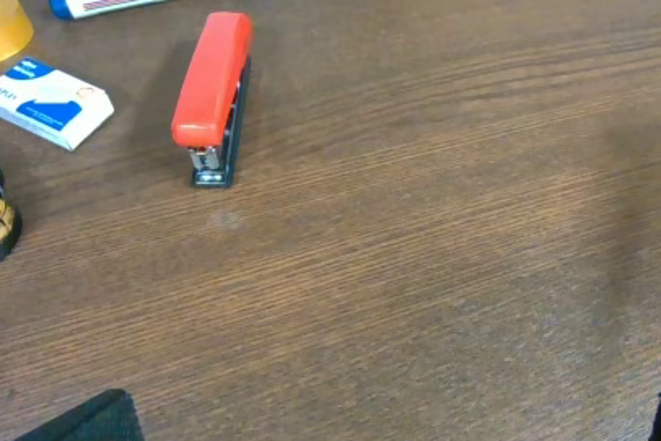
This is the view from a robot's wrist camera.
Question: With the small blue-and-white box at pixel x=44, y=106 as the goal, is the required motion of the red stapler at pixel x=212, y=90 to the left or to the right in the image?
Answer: left

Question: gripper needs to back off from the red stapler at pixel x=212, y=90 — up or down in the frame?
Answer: down

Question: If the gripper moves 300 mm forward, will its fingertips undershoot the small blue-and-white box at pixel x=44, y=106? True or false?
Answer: false

